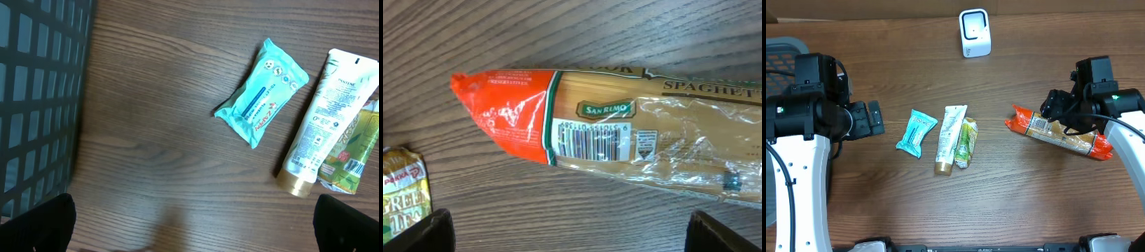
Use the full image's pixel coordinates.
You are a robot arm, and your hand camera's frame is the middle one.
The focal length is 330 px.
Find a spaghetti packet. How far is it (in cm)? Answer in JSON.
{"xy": [682, 151], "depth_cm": 17.4}
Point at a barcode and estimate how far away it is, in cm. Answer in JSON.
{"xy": [593, 140], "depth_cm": 18.1}
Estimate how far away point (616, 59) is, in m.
0.23
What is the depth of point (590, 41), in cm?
23.0
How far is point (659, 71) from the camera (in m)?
0.22
